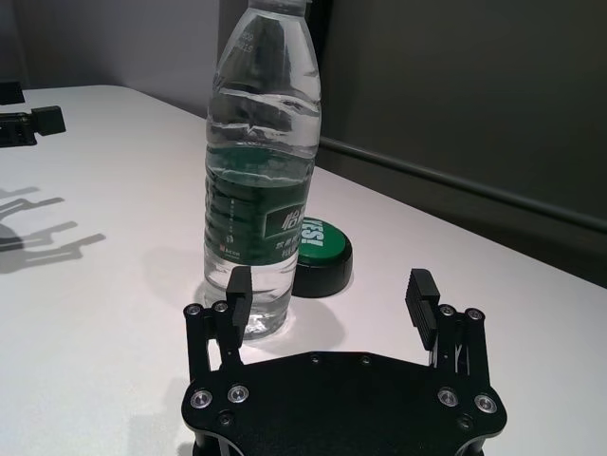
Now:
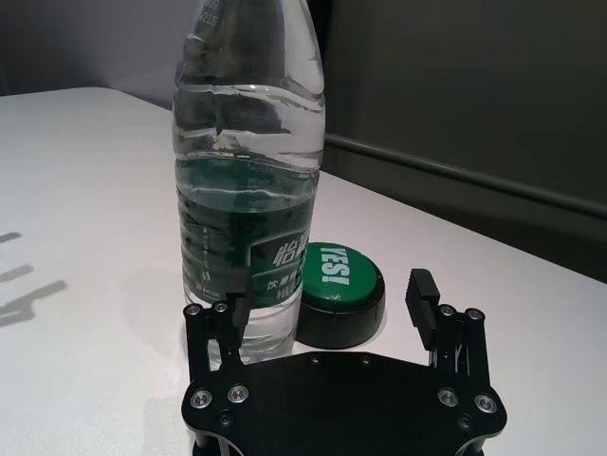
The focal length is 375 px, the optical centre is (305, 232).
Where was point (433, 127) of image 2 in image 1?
[418, 135]
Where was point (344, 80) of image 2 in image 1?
[339, 89]
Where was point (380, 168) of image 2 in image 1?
[369, 171]
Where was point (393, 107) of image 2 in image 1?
[382, 115]
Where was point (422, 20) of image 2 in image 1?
[409, 38]
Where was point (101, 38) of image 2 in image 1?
[121, 42]
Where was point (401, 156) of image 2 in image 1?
[387, 157]
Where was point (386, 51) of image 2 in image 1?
[377, 65]
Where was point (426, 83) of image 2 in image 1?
[412, 94]
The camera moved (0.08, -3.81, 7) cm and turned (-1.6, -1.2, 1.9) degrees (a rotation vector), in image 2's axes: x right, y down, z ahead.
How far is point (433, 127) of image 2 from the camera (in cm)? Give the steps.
In image 1: (418, 135)
Lens distortion: small
Corrected for the turn = (418, 135) rotated by (1.6, 1.2, -1.9) degrees = (424, 119)
Shift in x = 424 - 433 = -9 px, too small to triangulate
Depth: about 80.6 cm
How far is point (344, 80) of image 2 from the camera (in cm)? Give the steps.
In image 1: (339, 89)
Lens distortion: small
Corrected for the turn = (339, 89) rotated by (1.6, 1.2, -1.9) degrees = (342, 75)
Shift in y = 75 - 80 = -5 px, too small to triangulate
Depth: about 85.4 cm
